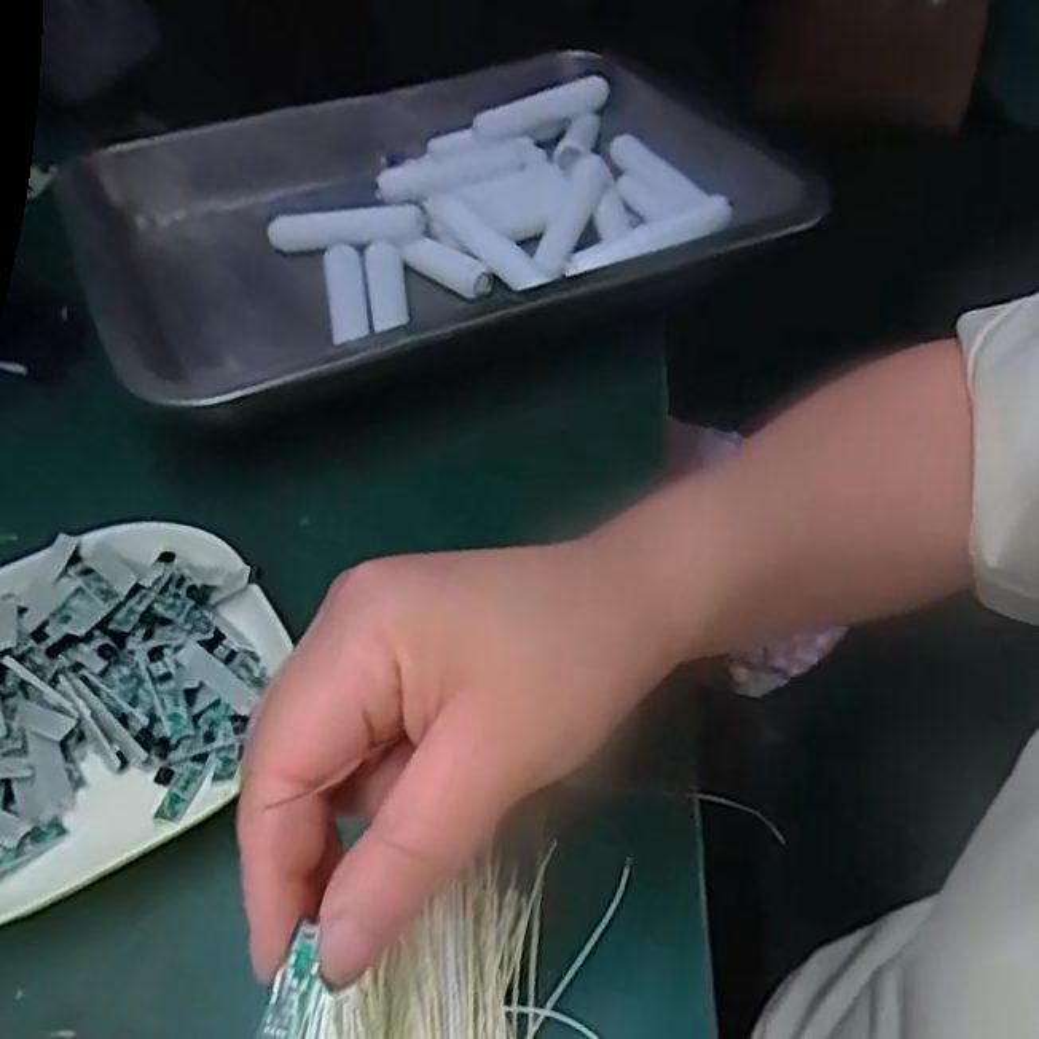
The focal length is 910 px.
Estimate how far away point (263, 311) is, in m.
0.447
